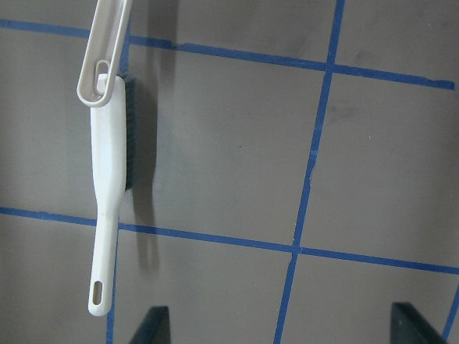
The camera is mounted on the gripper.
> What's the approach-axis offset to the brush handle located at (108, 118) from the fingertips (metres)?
0.247 metres
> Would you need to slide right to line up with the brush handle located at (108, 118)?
No
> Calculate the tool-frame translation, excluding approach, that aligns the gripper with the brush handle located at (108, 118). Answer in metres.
Left by 0.172 metres, up by 0.102 metres
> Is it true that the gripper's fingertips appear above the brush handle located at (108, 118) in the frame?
No
